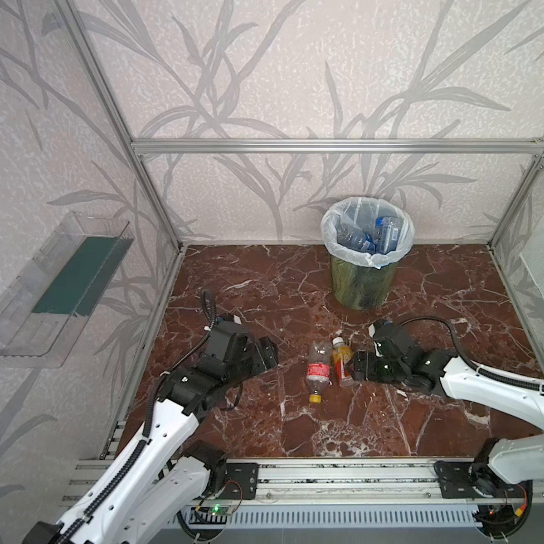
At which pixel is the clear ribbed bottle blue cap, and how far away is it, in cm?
(390, 228), 91.3 cm
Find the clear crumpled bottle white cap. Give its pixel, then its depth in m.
(348, 234), 0.978 m
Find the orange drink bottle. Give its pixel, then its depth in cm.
(342, 353), 89.8 cm
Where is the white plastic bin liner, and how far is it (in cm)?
(366, 208), 98.8 cm
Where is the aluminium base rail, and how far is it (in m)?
(248, 492), 0.733 m
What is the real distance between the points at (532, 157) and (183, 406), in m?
1.137
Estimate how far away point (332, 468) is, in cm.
78.3
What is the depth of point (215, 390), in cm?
53.1
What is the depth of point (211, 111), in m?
0.915
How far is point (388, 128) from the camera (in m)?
0.959
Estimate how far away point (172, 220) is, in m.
1.193
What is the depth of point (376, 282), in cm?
93.7
